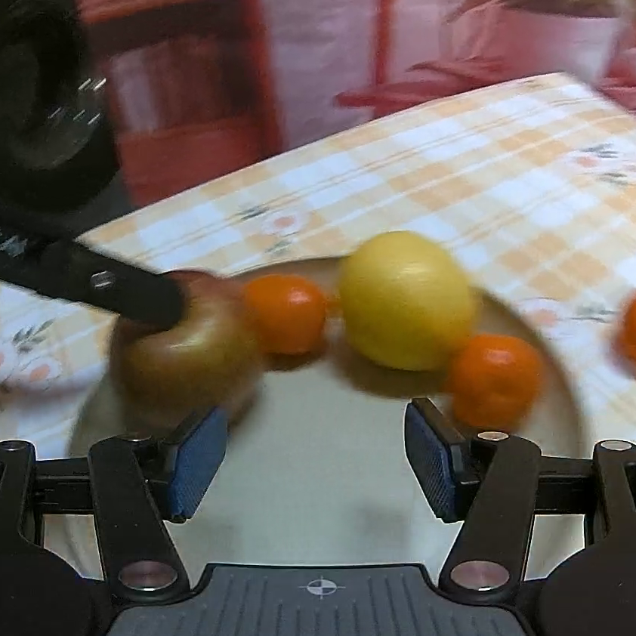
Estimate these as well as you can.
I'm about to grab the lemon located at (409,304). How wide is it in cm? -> 5.8
